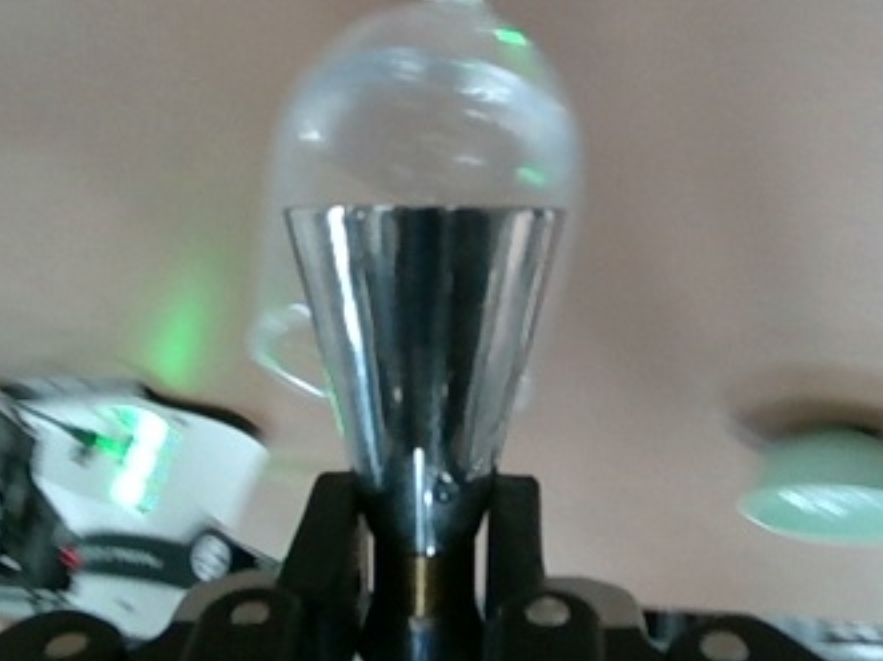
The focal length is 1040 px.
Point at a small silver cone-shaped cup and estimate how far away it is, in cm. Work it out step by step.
Location: (422, 294)
Edges: (418, 555), (424, 209)
Span in pixels = √((424 - 418)² + (555 - 209)²) = 346 px
Physical span ≈ 5.0 cm
Depth = focal length · physical span / span in pixels = 1040 · 5.0 / 346 = 15.0 cm
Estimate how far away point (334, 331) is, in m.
0.151
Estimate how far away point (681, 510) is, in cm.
98.4
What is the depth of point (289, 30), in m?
0.447
